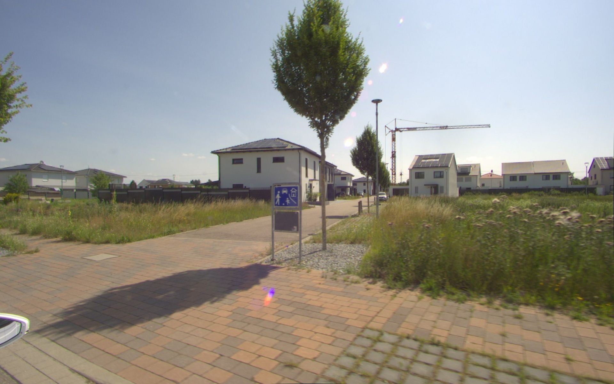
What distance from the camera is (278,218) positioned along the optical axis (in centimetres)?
1855

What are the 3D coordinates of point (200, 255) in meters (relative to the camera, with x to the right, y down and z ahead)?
(-2.56, 1.32, 7.52)

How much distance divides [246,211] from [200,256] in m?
9.75

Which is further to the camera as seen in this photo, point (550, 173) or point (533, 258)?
point (550, 173)

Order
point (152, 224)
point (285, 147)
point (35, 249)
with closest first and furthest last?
point (35, 249) < point (152, 224) < point (285, 147)

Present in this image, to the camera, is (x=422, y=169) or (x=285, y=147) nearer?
(x=285, y=147)

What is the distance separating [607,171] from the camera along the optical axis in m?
74.3

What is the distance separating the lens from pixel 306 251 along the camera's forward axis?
7.46 meters

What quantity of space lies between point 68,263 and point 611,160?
104m

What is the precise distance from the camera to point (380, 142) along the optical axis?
21.6 metres

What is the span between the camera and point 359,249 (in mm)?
7975

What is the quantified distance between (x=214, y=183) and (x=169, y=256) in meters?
35.7

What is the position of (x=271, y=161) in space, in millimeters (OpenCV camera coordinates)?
(-4159, -4178, 36988)

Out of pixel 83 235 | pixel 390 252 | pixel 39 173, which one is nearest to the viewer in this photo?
pixel 390 252

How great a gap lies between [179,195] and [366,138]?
2417 cm

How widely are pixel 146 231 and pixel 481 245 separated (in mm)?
10128

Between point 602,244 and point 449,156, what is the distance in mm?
66970

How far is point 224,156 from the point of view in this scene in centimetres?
3861

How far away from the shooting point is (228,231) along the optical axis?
11.9 meters

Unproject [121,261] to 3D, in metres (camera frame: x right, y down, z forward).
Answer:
(-4.15, 1.38, 7.01)

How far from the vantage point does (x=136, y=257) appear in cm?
744

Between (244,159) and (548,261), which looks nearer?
(548,261)

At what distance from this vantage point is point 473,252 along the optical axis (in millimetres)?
4699
